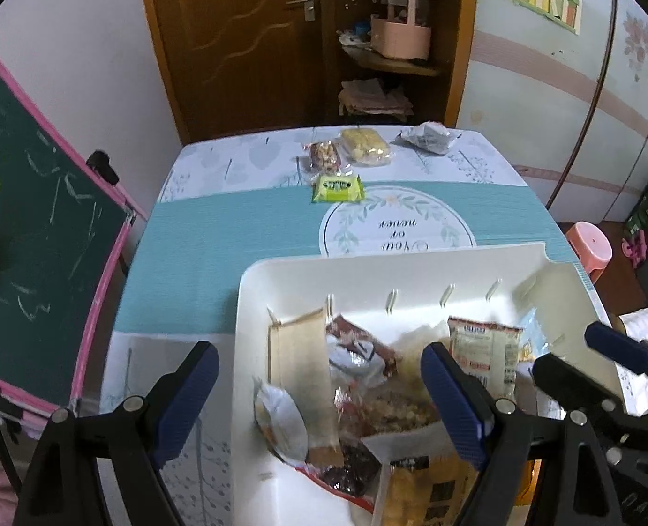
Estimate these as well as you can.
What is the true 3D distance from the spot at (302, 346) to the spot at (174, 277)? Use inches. Approximately 7.5 inches.
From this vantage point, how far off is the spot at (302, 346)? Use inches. Approximately 9.1 inches.
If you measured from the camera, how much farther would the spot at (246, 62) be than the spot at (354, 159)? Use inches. Approximately 28.6 inches.
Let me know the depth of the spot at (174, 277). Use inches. Approximately 12.5 inches.
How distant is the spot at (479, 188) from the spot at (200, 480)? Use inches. Approximately 20.8 inches.
